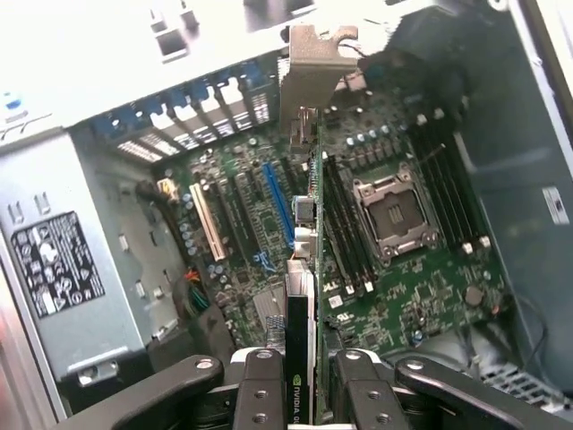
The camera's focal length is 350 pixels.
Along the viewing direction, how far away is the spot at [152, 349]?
0.247m

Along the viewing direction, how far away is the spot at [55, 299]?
0.245m

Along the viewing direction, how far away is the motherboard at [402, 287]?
0.390m

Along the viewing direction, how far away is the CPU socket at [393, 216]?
0.389m

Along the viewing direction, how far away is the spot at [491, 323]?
0.400m

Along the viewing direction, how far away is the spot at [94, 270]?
0.246m

